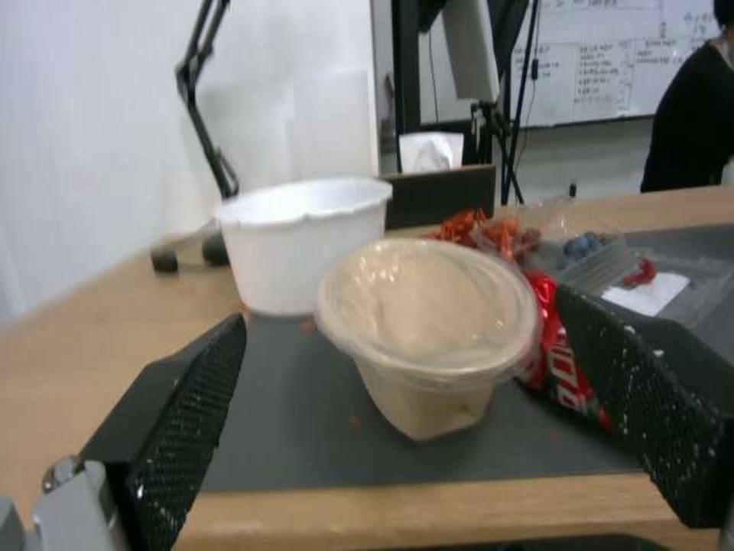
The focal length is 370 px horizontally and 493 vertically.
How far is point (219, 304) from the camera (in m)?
0.490
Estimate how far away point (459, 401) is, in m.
0.231
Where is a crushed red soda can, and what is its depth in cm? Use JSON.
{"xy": [562, 367], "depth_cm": 24.1}
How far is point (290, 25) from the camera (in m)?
0.741
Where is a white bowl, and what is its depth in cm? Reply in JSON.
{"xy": [306, 241], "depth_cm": 38.5}
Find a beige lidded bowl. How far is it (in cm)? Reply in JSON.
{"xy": [428, 330], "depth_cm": 27.2}
